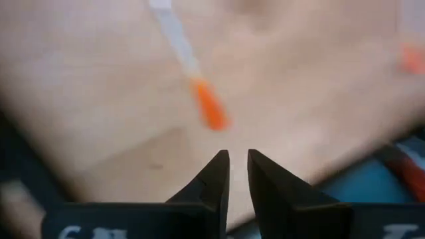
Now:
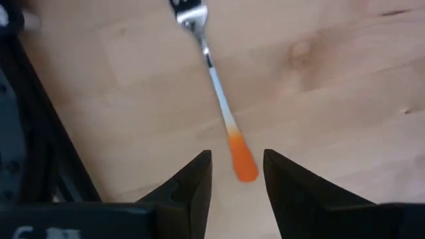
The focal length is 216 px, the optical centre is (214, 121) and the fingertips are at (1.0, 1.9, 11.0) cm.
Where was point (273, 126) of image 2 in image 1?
[231, 71]
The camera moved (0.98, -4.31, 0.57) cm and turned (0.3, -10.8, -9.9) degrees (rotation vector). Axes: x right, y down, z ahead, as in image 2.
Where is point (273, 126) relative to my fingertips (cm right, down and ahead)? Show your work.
In image 1: (231, 71)
Lens distortion: small
Without the rotation = (231, 71) rotated by (-0.3, 10.8, 9.9) degrees = (282, 78)
Shift in y = 78 - 126 = -48 px
Pixels from centre = 78 - 121 = -43 px
Depth = (focal length * move down - pixels from centre * move ahead) / shift = (216 * (-4.31) - (-43) * 0.57) / (-48) = (-930.96 - (-24.51)) / (-48) = -906.45 / (-48) = 18.9 cm
Right of the camera = (x - centre x) * depth / focal length = (273 - 214) * 18.9 / 216 = 5.2 cm
Down from the camera = (y - centre y) * depth / focal length = (126 - 121) * 18.9 / 216 = 0.4 cm
From the fingertips = (right, down, depth) - fingertips = (5.2, 0.4, 18.9) - (1.0, 1.9, 11.0) = (4.2, -1.5, 7.9) cm
Between the fingers? no
